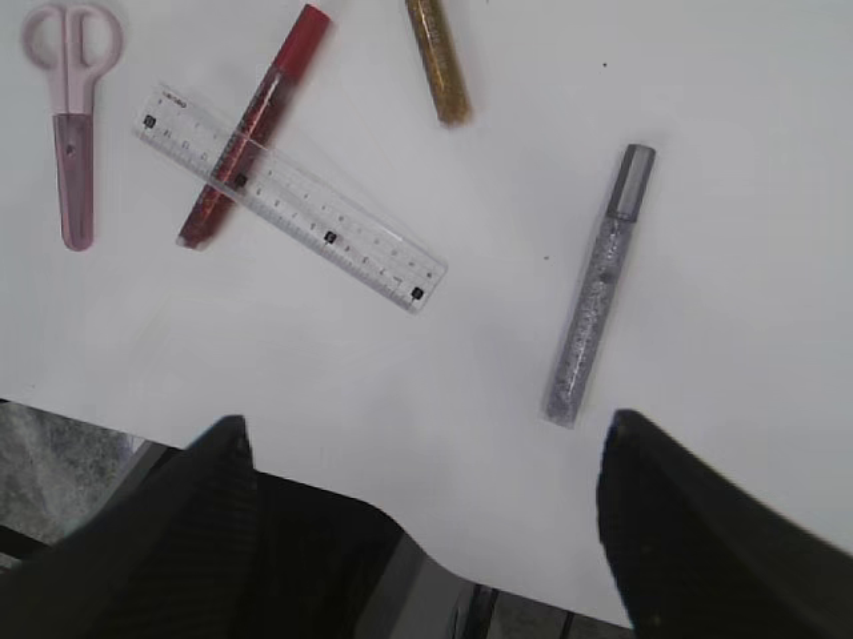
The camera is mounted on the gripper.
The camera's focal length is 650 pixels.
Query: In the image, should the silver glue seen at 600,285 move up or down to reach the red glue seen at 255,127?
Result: Up.
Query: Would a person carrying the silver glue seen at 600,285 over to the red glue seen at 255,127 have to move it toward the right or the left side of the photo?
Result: Left.
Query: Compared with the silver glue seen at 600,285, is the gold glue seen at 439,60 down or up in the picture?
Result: Up.
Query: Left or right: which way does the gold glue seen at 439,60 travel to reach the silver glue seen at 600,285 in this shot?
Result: Right.
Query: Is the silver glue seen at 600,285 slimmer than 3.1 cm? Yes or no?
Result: Yes.
